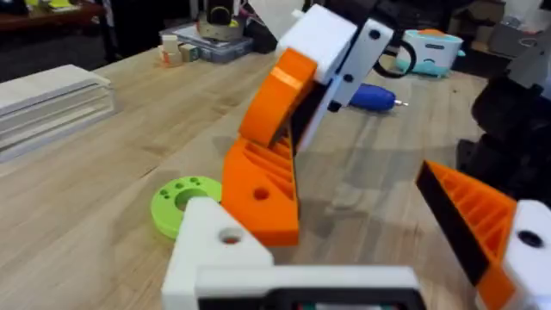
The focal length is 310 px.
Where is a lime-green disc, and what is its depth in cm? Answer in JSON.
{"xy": [186, 188], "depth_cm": 37.1}
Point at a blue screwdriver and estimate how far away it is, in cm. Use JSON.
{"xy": [374, 98], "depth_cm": 58.8}
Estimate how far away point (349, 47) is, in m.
0.21
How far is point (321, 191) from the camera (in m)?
0.42
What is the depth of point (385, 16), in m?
0.20
